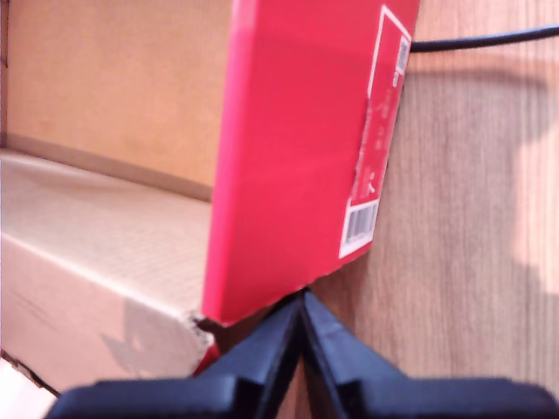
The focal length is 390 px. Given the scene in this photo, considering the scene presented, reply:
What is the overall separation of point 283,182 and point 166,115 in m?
0.168

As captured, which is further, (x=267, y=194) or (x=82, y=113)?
(x=82, y=113)

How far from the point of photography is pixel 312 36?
9.6cm

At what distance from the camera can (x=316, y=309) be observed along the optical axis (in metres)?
0.114

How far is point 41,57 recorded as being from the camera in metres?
0.302

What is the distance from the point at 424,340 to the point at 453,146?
0.287ft

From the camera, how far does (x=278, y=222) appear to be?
0.103 m

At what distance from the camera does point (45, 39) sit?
298 mm

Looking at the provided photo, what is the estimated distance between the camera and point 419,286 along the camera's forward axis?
179 mm

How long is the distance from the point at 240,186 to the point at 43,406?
0.307m

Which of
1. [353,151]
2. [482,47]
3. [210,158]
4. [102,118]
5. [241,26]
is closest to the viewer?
[241,26]

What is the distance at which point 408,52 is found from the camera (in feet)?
0.547

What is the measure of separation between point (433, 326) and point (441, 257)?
0.103 feet

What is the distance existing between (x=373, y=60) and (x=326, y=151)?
39 mm

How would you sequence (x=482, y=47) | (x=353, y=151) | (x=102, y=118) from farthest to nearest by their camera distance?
(x=102, y=118) → (x=482, y=47) → (x=353, y=151)

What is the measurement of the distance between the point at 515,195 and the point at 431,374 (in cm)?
8.6

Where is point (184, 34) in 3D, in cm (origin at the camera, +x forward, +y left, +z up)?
(23.0, 6.1, 10.7)

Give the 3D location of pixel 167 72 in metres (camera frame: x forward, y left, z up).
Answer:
(0.239, 0.073, 0.088)

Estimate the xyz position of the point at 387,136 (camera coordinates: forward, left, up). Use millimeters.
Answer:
(164, -41, 34)

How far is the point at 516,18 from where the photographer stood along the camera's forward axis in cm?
15.3

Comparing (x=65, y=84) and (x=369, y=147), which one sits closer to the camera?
(x=369, y=147)

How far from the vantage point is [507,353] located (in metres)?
0.163

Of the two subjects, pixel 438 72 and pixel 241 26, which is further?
pixel 438 72
